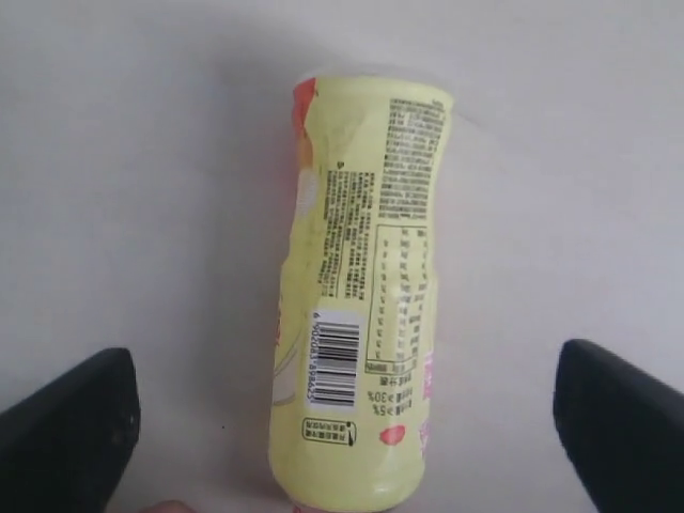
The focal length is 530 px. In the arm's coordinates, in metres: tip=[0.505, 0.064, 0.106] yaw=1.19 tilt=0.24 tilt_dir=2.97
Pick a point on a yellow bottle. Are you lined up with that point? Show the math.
Yellow bottle: pixel (353, 373)
Where the gripper would land: (351, 308)
Error right in the picture ~ 0.001 m
Error up in the picture ~ -0.023 m
Picture right, in the arm's axes = (cos(yaw), sin(yaw)) = (cos(1.19), sin(1.19)) = (0.372, 0.928)
Picture up, in the arm's axes = (-sin(yaw), cos(yaw)) = (-0.928, 0.372)
Move = error right * picture right + error up * picture up = 0.001 * (0.372, 0.928) + (-0.023) * (-0.928, 0.372) = (0.022, -0.008) m
New position = tip + move = (0.505, 0.064) + (0.022, -0.008) = (0.527, 0.056) m
Length of the move = sqrt(0.022**2 + (-0.008)**2) = 0.023 m
Lined up (within 0.02 m)? 0.023 >= 0.02, so no
